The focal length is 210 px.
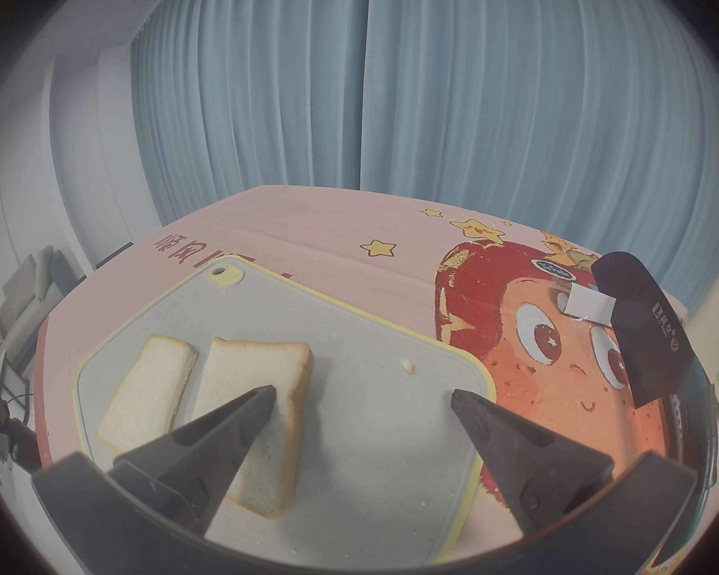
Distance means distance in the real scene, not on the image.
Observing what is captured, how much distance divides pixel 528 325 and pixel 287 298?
18.5 centimetres

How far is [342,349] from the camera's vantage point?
0.382 ft

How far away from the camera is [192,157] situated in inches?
48.72

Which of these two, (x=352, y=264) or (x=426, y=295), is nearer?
(x=426, y=295)

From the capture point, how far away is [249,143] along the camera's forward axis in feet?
3.309

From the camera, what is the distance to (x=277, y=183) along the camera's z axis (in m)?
1.116

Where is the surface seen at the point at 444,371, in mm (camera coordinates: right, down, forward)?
(46, 46, 104)

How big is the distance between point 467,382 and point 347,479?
75mm

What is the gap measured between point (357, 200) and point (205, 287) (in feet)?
0.934

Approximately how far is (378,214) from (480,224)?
6.39 inches

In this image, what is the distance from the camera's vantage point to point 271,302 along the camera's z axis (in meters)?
0.146

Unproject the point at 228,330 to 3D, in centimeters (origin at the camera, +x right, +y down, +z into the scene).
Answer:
(-8.7, 2.8, 12.4)

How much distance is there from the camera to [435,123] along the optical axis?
649 millimetres

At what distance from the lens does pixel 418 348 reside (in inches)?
4.58

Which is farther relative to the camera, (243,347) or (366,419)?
(243,347)

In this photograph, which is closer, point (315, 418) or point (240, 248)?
point (315, 418)

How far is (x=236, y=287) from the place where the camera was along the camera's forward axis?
0.159m

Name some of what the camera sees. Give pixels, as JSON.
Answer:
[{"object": "black blade", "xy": [645, 329]}]
